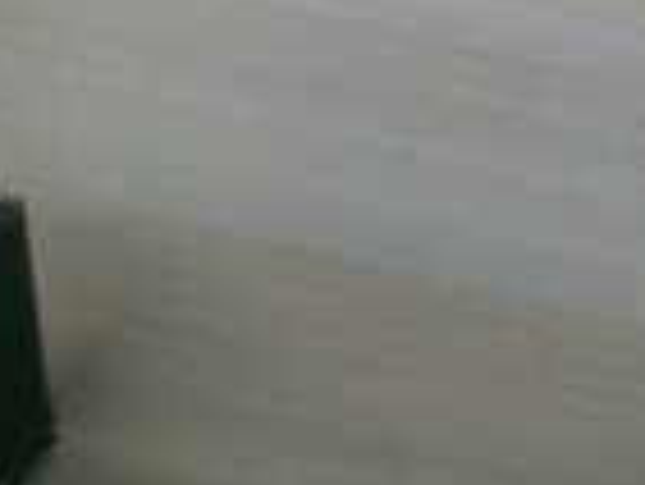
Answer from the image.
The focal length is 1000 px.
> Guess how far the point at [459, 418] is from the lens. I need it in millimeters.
Around 100 mm
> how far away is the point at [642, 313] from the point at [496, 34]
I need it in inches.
Around 1.4 in
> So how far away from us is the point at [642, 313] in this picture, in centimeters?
Around 10.0 cm
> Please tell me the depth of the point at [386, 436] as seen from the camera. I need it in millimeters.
Around 100 mm
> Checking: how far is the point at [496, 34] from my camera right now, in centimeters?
Around 11.3 cm
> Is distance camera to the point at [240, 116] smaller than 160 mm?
Yep
